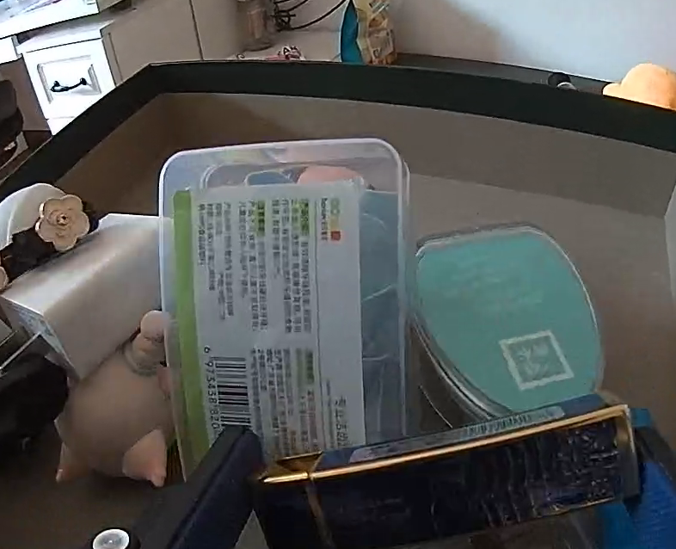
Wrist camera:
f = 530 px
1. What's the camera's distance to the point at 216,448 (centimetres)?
It's 10.6 centimetres away.
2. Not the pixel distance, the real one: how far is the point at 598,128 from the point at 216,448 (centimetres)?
roughly 19.1 centimetres
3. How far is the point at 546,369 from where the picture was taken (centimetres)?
I'd say 12.8 centimetres.
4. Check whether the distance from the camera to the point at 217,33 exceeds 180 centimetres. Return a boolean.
False
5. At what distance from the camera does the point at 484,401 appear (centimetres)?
It's about 12.2 centimetres away.
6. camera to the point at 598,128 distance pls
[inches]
About 7.8 inches from the camera.
